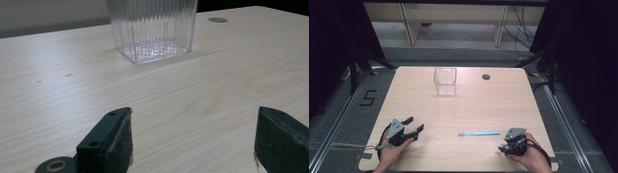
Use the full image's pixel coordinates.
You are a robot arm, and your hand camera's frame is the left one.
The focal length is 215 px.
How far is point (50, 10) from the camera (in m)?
1.327
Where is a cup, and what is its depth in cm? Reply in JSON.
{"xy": [151, 22], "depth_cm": 26.8}
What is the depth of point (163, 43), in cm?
29.7
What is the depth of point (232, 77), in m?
0.277
